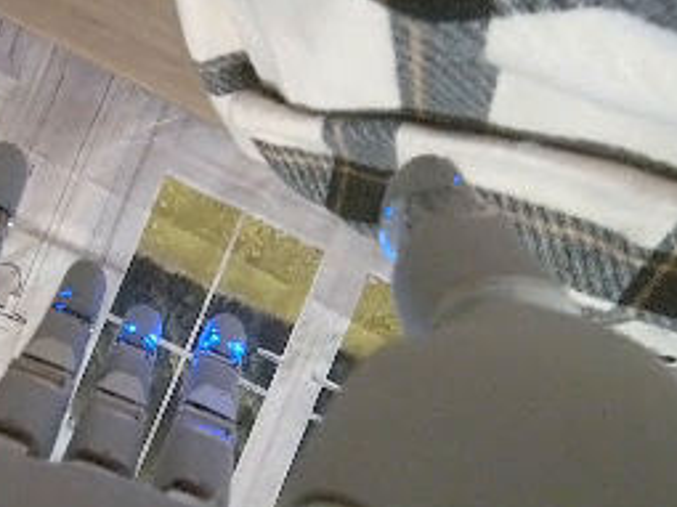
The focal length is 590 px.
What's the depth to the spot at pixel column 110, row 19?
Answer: 39.1 centimeters
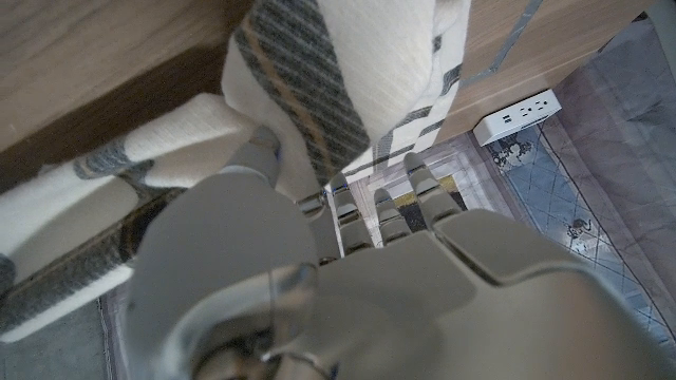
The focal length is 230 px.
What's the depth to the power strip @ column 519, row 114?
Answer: 49.3 centimeters
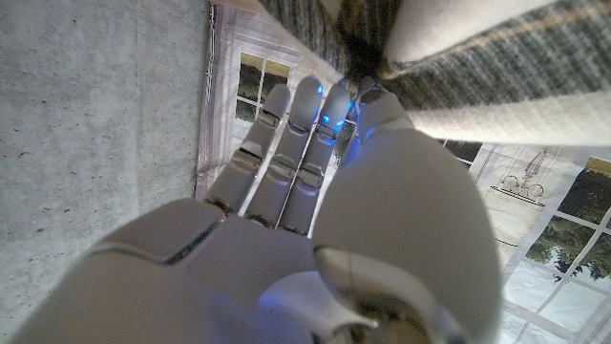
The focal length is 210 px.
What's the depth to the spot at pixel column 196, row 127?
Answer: 81.7 centimeters
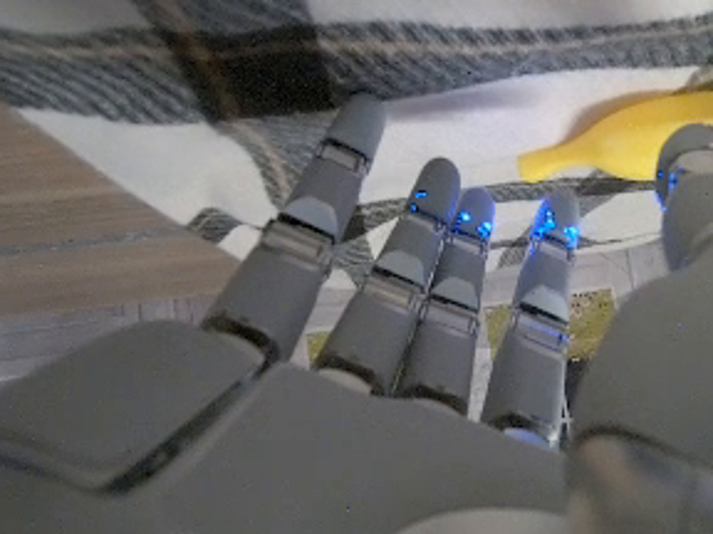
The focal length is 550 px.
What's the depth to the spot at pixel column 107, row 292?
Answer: 54.3 centimeters
